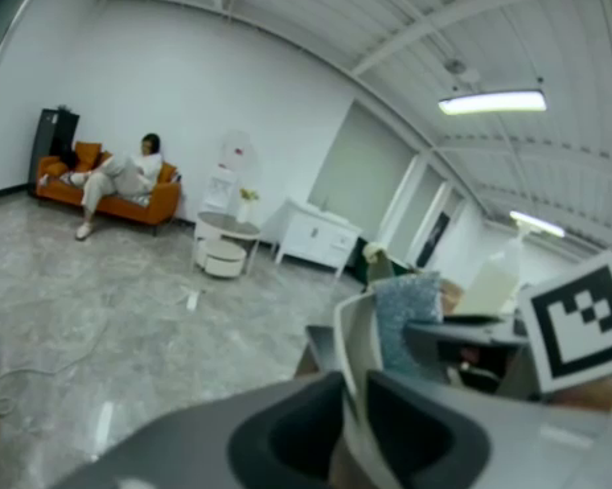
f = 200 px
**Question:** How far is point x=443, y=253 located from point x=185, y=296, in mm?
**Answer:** Estimated: 4682 millimeters.

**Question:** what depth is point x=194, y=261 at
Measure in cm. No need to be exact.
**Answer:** 173 centimeters, roughly.

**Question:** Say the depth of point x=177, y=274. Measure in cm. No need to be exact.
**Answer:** Approximately 150 centimeters.

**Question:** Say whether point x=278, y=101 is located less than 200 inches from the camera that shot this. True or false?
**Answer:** True.

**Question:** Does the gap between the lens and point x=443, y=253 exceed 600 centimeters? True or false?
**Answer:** False.

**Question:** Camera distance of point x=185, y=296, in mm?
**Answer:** 1289 millimeters from the camera.

